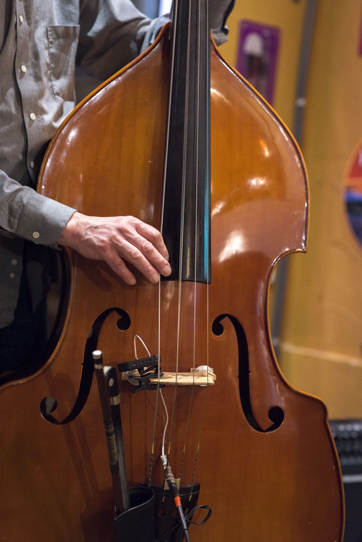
Please determine how far apart the f-hole at x=246, y=375 and the shirt cuff at x=43, y=220 are.
[a] 30 inches
[b] 18 inches
[c] 53 inches
b
how far away is the f-hole at x=246, y=375 from the camera in this shot
[a] 41 inches
[b] 88 inches
[c] 60 inches
[d] 128 inches
a
Estimate the actual length of the f-hole at x=246, y=375.
[a] 4 inches
[b] 42 inches
[c] 19 inches
[d] 9 inches
d
